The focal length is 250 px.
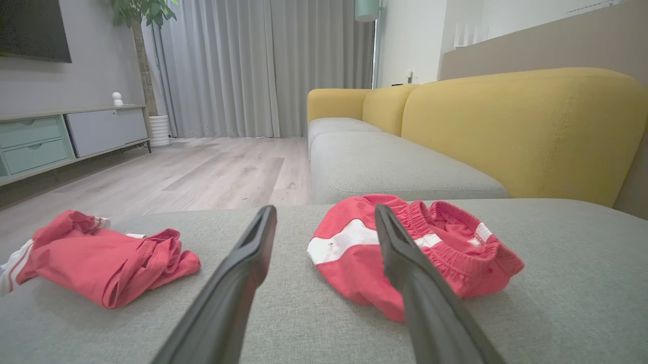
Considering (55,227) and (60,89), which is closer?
(55,227)

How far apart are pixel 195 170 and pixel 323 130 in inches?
43.85

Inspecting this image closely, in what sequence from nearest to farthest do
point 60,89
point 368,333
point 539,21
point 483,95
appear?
point 368,333
point 483,95
point 539,21
point 60,89

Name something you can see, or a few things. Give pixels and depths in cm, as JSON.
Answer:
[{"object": "low cabinet", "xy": [66, 136], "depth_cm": 163.1}, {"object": "plant", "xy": [144, 66], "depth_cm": 266.3}]

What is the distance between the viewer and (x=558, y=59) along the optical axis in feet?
2.957

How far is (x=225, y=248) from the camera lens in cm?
33.6

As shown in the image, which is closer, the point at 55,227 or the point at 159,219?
the point at 55,227

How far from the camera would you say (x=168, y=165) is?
2157 mm

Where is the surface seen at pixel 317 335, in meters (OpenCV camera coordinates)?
(-0.006, 0.126, 0.216)

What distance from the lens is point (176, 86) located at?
132.02 inches

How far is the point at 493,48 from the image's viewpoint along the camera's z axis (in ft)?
4.086

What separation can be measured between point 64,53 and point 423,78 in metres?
2.903

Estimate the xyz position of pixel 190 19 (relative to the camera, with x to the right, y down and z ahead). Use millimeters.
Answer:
(-1737, -2258, 3110)

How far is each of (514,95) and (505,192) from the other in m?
0.317

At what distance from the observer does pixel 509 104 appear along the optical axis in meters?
0.777

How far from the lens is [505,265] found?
22.0 centimetres

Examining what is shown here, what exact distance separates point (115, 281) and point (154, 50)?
4.065 m

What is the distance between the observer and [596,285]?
10.37 inches
